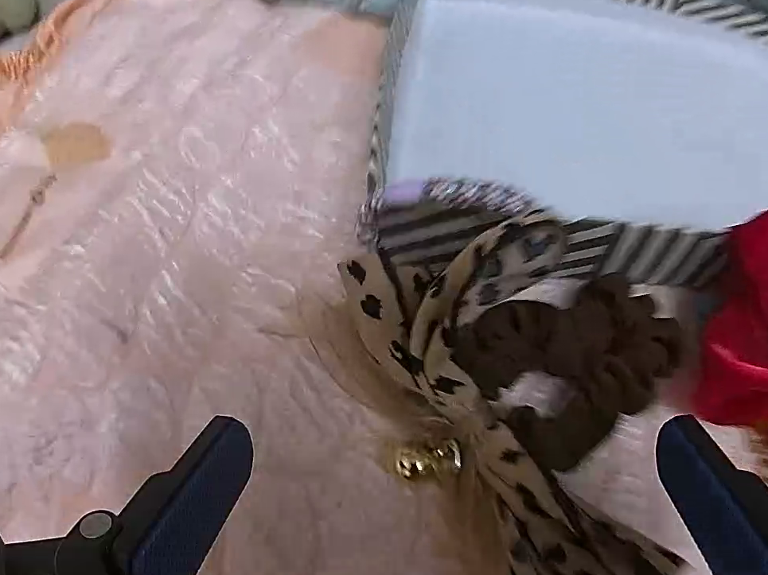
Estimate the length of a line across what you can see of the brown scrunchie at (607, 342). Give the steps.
Actual span ≈ 4.5 cm
Opposite edges: (533, 301), (623, 414)
Apparent span = √((623 − 533)² + (414 − 301)²) = 144 px
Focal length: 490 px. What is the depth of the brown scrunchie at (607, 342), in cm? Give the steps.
Distance from the camera = focal length × actual span ÷ apparent span = 490 × 4.5 ÷ 144 = 15.3 cm
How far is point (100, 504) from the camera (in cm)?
11.1
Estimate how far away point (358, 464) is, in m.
0.13
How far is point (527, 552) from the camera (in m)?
0.11
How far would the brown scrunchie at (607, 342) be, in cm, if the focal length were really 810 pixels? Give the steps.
Distance from the camera = focal length × actual span ÷ apparent span = 810 × 4.5 ÷ 144 = 25.3 cm
